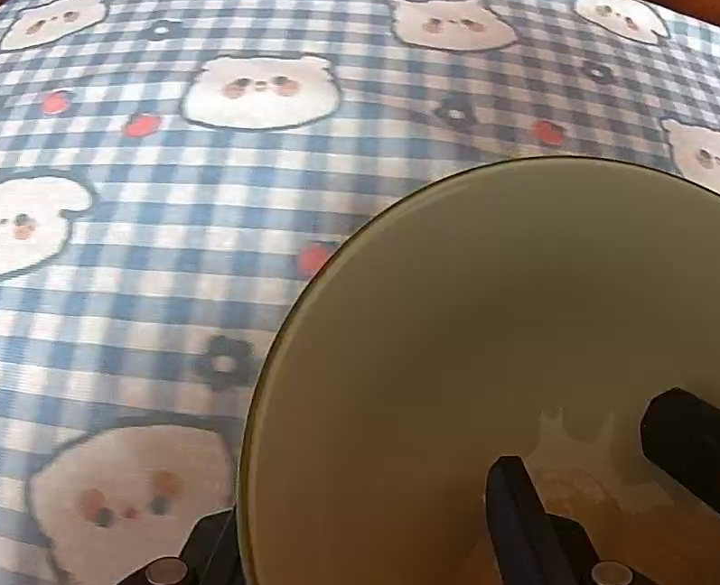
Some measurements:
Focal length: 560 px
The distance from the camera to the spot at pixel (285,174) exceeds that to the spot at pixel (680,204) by 8.2 inches.
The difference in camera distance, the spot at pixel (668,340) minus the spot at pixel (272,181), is -7.5 inches.
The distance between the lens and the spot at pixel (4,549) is 7.9 inches.
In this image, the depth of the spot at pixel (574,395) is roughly 5.0 inches.
